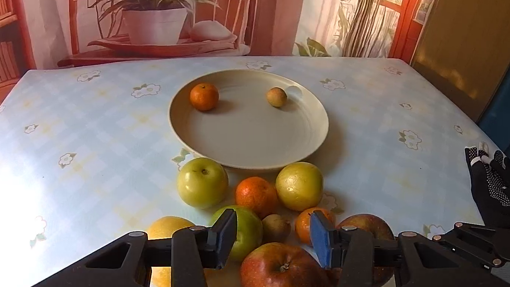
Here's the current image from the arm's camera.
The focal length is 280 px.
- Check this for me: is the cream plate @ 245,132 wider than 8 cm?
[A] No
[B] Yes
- [B] Yes
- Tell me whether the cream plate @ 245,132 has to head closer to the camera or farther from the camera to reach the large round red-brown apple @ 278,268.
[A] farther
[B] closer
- [B] closer
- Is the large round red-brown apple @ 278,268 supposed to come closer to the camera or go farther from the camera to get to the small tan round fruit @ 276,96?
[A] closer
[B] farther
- [B] farther
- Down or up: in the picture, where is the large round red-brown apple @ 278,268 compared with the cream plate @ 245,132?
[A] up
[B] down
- [B] down
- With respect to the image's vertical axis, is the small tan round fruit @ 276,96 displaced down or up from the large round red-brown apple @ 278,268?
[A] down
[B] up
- [B] up
